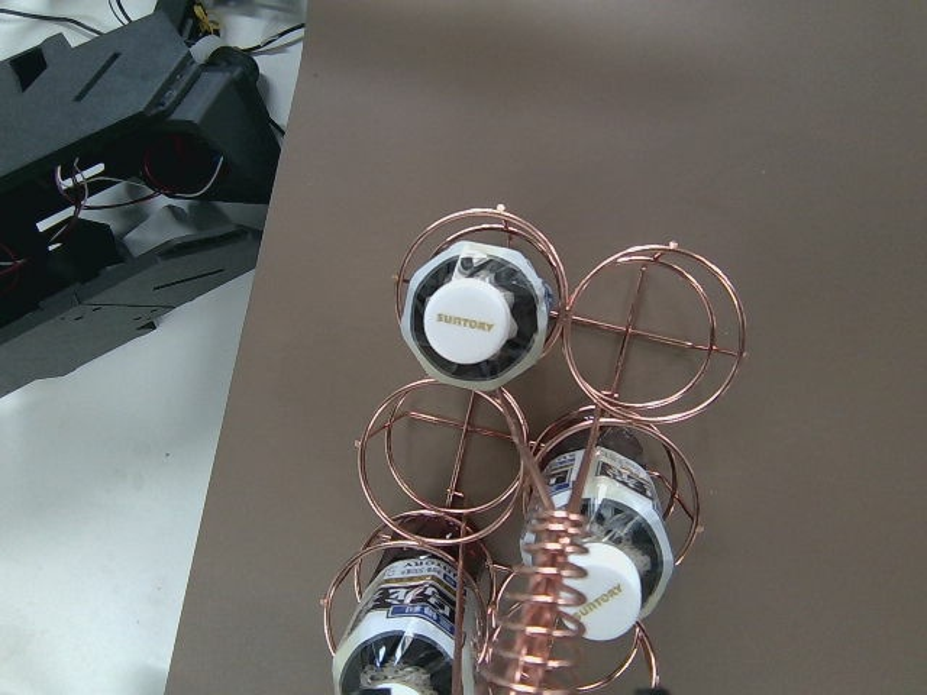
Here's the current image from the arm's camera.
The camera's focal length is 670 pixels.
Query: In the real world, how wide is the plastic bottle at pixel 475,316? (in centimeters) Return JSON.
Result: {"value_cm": 5.7}
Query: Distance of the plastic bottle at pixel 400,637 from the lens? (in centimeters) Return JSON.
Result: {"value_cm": 29.8}
